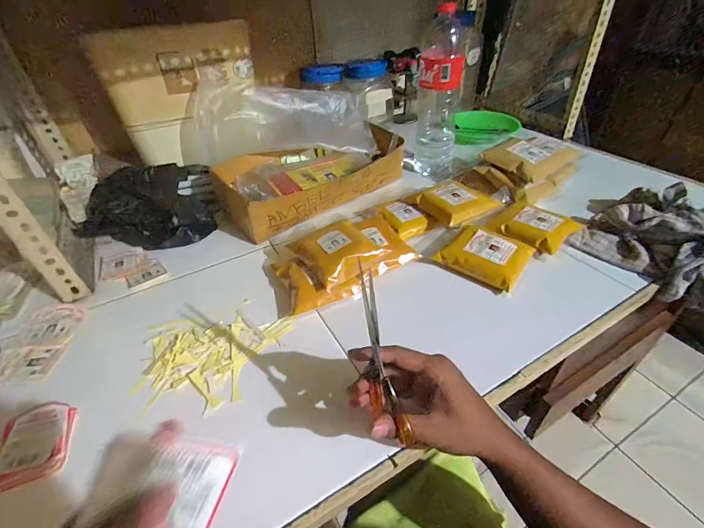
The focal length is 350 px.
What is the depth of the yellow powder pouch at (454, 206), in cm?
62.0
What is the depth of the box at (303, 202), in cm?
72.1
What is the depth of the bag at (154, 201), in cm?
65.7
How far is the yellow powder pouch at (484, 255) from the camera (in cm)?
54.7
